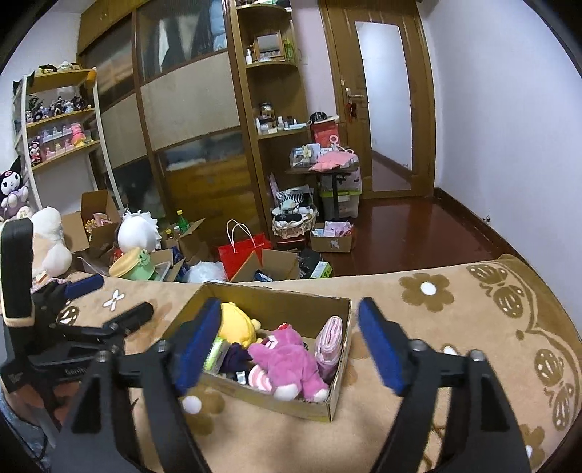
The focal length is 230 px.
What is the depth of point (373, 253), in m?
1.297
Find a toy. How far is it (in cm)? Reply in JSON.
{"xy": [237, 329], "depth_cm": 32.8}
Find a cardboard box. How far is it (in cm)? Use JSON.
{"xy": [279, 265], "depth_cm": 92.3}
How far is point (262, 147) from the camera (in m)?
1.263
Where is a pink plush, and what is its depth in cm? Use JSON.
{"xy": [290, 366], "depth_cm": 19.0}
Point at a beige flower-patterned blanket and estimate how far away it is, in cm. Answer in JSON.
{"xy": [429, 306], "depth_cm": 35.0}
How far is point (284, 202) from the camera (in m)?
1.349
